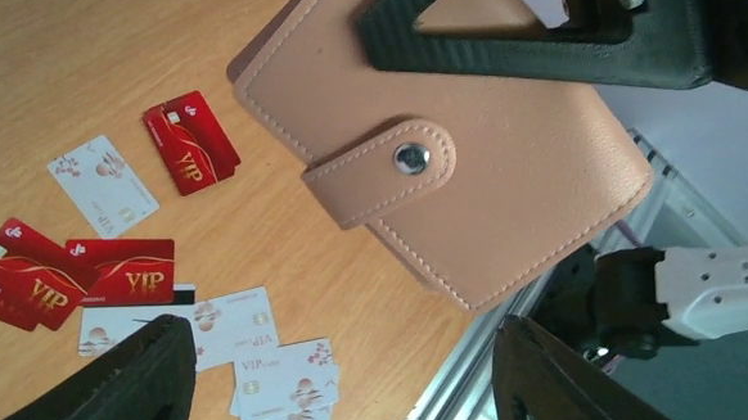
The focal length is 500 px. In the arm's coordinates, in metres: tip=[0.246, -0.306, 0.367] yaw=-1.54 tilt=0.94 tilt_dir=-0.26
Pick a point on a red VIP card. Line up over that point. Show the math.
Red VIP card: pixel (37, 276)
Where the gripper would land: (182, 380)
Error right in the image: about -0.120 m
Error up in the image: about 0.072 m
Image right, in the arm's axes = (cos(yaw), sin(yaw)) = (cos(-1.54), sin(-1.54)) = (0.031, -1.000)
Image up, in the arm's axes = (-sin(yaw), cos(yaw)) = (1.000, 0.031)
Move = error right * image right + error up * image up = -0.120 * (0.031, -1.000) + 0.072 * (1.000, 0.031) = (0.068, 0.122) m
Goal = tip + move = (0.246, -0.306) + (0.068, 0.122) = (0.314, -0.184) m
Distance to move = sqrt(0.068^2 + 0.122^2) = 0.140 m
Lined up already (within 0.02 m)? 0.140 >= 0.02, so no
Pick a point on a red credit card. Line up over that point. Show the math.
Red credit card: pixel (197, 152)
Where the gripper would land: (182, 380)
Error right in the image: about -0.015 m, after correcting for the viewing angle (in raw pixels, the point is right of the landing spot)
Error up in the image: about 0.198 m
Image right, in the arm's axes = (cos(yaw), sin(yaw)) = (cos(-1.54), sin(-1.54)) = (0.031, -1.000)
Image up, in the arm's axes = (-sin(yaw), cos(yaw)) = (1.000, 0.031)
Move = error right * image right + error up * image up = -0.015 * (0.031, -1.000) + 0.198 * (1.000, 0.031) = (0.198, 0.021) m
Goal = tip + move = (0.246, -0.306) + (0.198, 0.021) = (0.444, -0.285) m
Distance to move = sqrt(0.198^2 + 0.021^2) = 0.199 m
Lined up already (within 0.02 m)? 0.199 >= 0.02, so no
